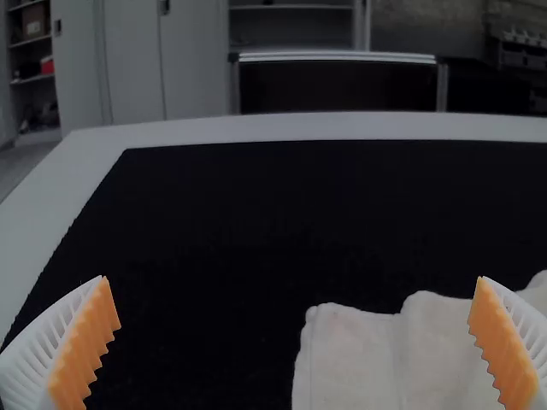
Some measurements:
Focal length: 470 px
### Which is farther out, the spot at pixel (358, 267) or the spot at pixel (103, 212)?
the spot at pixel (103, 212)

### Which is farther out, the spot at pixel (332, 210) or the spot at pixel (532, 114)?
the spot at pixel (532, 114)

### Which is farther out, the spot at pixel (291, 206) or the spot at pixel (152, 154)?
the spot at pixel (152, 154)

### Say the depth of the spot at pixel (259, 24). In cm, please.
348.6 centimetres

### How far are the spot at pixel (259, 24) and the spot at pixel (291, 206) from each other? In cm, please.
324.2 centimetres

